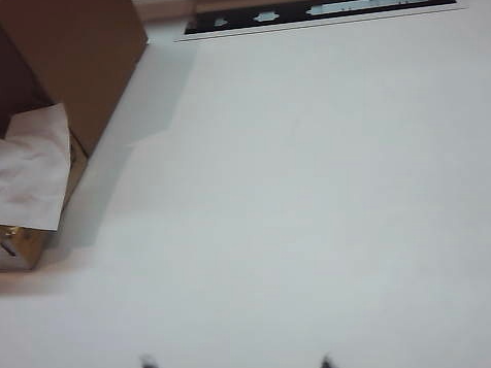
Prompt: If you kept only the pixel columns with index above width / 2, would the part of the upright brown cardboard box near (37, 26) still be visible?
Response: no

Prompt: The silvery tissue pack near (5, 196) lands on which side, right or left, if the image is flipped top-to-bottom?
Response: left

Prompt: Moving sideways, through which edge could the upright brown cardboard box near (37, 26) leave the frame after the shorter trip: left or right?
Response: left

